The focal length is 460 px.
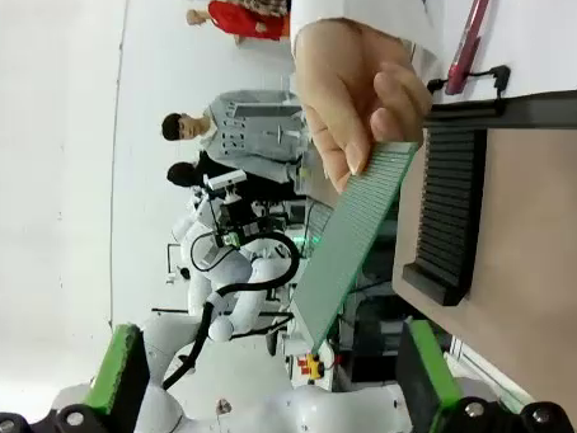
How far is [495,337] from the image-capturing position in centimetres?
62.7

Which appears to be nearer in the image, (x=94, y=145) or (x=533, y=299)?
(x=533, y=299)

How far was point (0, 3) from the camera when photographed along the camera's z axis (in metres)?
4.273

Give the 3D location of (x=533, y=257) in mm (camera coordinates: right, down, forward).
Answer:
(331, 57, 558)

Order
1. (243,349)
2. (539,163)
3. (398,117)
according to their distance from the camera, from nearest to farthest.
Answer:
(398,117) → (539,163) → (243,349)

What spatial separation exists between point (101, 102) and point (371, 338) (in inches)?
156.12

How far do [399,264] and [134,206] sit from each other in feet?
14.268

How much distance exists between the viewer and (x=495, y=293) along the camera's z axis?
0.641 metres

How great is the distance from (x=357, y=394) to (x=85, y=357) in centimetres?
473.7

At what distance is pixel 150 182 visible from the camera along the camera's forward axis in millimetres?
4878

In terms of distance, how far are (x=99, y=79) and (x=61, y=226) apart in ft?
5.646

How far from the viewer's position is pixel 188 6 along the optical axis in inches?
184.11

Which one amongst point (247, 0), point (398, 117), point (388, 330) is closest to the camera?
point (398, 117)

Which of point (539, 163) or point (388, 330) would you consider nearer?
point (539, 163)

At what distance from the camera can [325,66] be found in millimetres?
337

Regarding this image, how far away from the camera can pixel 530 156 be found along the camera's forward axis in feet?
1.867

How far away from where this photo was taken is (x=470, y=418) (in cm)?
9.1

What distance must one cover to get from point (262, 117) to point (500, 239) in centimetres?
210.2

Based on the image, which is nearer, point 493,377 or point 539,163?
point 539,163

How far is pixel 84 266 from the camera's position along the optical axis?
15.898 feet

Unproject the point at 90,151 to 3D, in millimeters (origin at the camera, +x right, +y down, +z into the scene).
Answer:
(-2180, -710, 4698)

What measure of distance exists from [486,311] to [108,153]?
15.587 feet

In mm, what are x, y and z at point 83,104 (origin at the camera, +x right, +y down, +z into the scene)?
(-2270, -1237, 4618)
